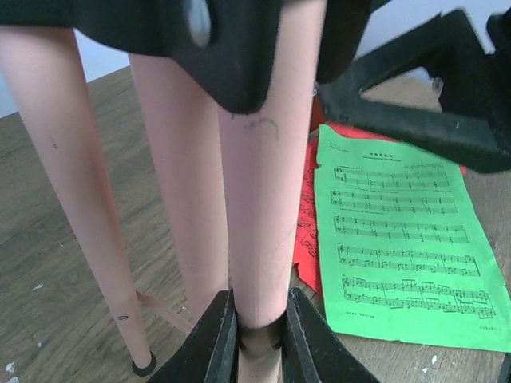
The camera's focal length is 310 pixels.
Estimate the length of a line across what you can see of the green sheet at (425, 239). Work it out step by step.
Physical span ~ 21.5 cm
Endpoints: (317, 229), (488, 245)
Apparent span = sqrt((488 - 317)**2 + (245 - 229)**2) = 172 px
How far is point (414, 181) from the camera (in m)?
0.442
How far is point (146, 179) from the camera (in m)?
0.418
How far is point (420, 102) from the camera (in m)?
0.579
